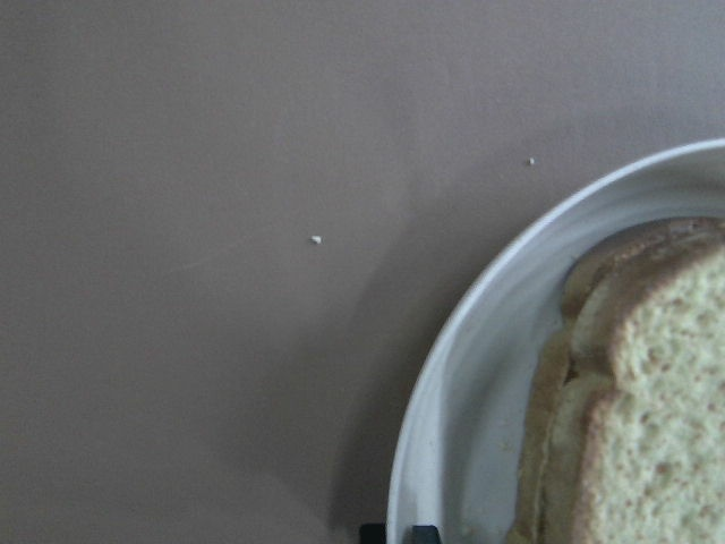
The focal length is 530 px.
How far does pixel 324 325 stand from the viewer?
6.39 inches

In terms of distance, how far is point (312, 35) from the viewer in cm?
15.2

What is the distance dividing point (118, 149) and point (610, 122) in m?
0.15

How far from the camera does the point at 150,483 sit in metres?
0.16

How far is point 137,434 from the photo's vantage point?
156 millimetres

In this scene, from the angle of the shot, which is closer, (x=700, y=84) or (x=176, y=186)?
(x=176, y=186)

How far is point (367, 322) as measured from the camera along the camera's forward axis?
0.541ft

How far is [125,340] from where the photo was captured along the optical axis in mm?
152

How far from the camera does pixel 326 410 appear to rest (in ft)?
0.54

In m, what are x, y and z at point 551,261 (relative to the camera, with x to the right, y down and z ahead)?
(0.058, -0.004, 0.162)

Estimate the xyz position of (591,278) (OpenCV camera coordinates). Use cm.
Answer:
(6.8, 0.1, 15.7)

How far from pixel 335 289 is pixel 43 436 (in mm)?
94

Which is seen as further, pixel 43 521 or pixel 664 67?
pixel 664 67

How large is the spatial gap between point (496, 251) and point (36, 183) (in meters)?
0.14

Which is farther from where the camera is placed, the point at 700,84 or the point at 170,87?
the point at 700,84

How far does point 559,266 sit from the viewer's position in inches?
6.41

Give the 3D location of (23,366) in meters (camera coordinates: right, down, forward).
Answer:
(-0.096, 0.026, 0.148)

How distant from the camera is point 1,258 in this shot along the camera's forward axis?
0.471ft

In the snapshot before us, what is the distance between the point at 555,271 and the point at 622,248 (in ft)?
0.07

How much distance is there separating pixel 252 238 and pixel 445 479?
9.4 cm

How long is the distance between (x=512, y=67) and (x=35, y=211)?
0.15 metres
